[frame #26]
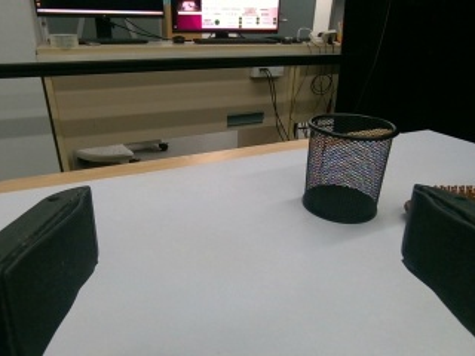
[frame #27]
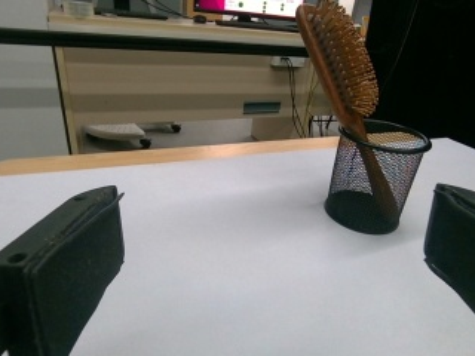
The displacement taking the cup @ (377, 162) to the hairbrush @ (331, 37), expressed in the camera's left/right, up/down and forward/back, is 4.5 cm to the left, 11.4 cm up and 0.6 cm back.
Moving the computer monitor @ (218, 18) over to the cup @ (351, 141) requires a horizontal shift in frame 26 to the right.
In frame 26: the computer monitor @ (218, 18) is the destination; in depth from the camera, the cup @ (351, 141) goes farther
